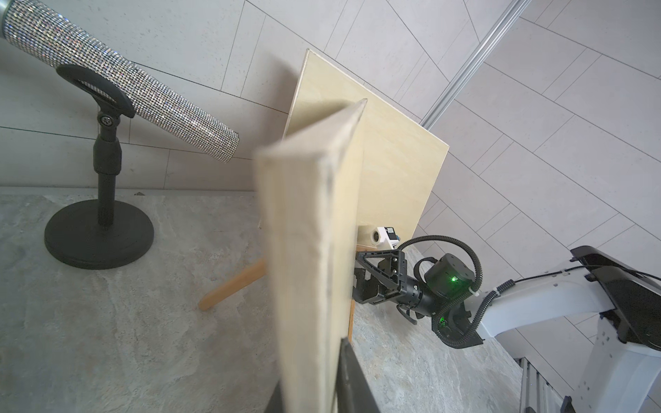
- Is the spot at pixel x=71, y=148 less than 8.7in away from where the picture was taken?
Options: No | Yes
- No
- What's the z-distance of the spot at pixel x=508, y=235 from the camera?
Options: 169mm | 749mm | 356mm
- 749mm
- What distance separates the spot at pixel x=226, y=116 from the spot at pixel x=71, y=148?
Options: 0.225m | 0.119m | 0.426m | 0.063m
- 0.225m
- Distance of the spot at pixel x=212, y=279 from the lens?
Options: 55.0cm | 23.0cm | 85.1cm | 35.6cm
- 35.6cm
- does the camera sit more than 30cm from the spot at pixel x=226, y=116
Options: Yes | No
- Yes
